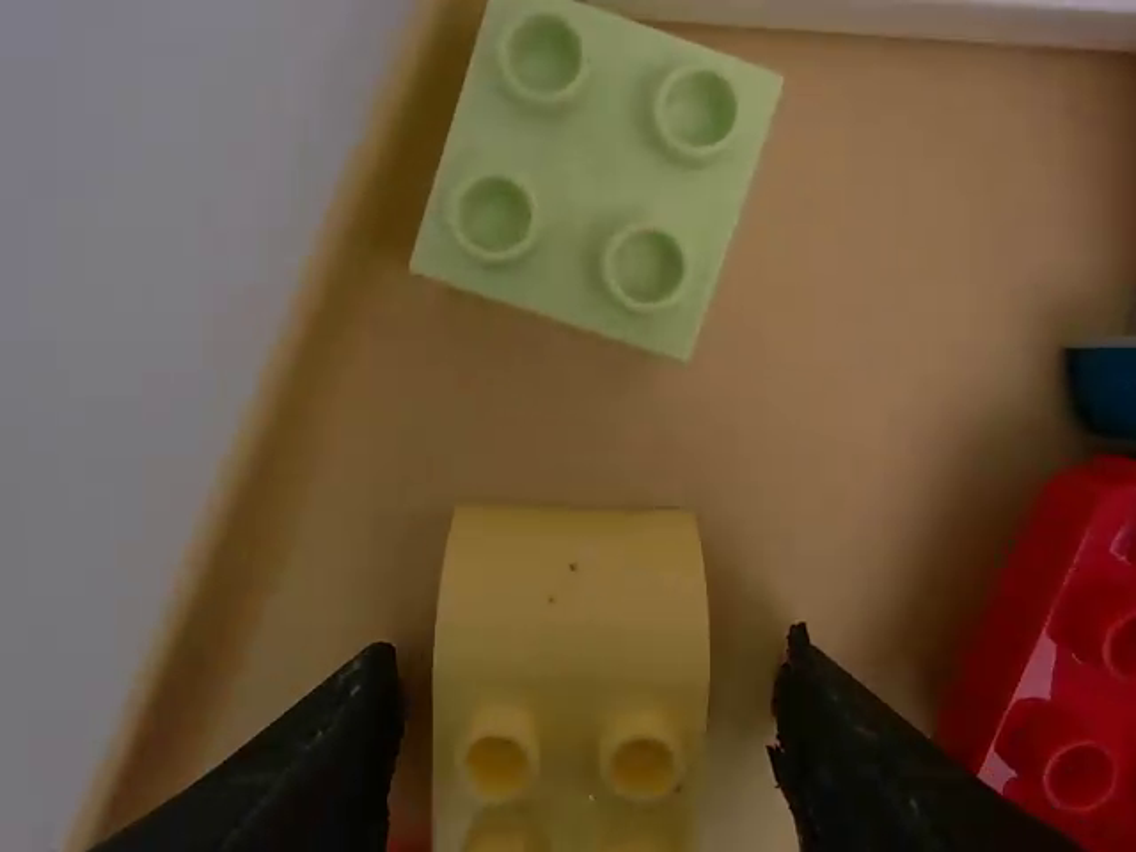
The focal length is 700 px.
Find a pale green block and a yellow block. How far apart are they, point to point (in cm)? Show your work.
Pale green block: pixel (595, 169), depth ≈ 7.2 cm
Yellow block: pixel (574, 602), depth ≈ 7.9 cm
Difference across the image ≈ 4.7 cm
Depth difference = 7.9 - 7.2 = 0.7 cm
Distance = √(difference across the image² + depth difference²) = √(4.7² + 0.7²) = 4.8 cm
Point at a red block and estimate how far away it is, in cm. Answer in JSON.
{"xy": [1064, 686], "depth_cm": 8.1}
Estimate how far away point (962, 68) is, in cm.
9.0
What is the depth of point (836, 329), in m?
0.09
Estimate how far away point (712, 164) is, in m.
0.07
